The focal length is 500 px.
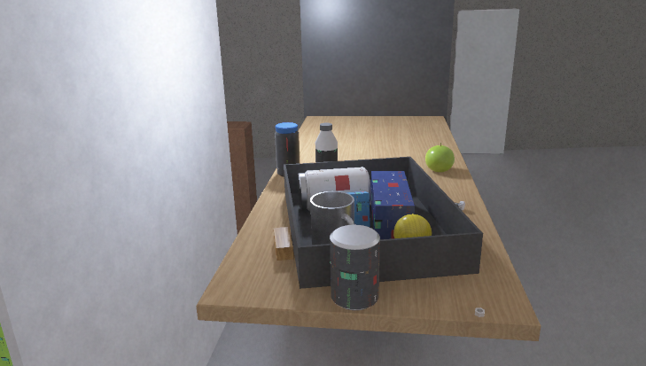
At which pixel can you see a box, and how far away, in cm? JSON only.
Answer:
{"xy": [389, 201], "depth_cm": 94.6}

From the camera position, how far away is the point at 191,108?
159.1 centimetres

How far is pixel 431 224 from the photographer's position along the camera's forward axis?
1.009m

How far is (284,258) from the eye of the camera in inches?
35.17

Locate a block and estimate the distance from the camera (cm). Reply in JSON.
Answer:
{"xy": [283, 244], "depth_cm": 89.7}

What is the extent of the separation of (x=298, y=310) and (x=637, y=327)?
176.2 centimetres

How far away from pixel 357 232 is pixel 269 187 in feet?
1.677

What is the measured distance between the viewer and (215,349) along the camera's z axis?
6.126 ft

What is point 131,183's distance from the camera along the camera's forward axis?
1.211 meters

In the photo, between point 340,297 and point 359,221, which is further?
point 359,221

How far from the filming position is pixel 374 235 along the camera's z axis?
0.740 m

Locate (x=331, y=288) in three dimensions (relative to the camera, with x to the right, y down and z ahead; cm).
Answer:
(1.3, 16.1, 76.4)

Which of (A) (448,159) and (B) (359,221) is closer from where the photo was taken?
(B) (359,221)

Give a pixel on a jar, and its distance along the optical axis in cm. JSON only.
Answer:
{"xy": [286, 145], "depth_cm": 124.8}

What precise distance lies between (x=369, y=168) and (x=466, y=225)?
1.163 feet

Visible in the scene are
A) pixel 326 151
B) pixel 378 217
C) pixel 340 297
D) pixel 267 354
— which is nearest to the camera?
pixel 340 297

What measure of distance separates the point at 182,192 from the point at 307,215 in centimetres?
62.3

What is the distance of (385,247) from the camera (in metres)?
0.802

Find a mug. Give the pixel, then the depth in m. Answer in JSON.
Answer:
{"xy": [330, 216], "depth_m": 0.878}

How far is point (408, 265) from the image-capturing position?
820 millimetres

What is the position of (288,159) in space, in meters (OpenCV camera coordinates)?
(-0.087, -0.060, 1.261)
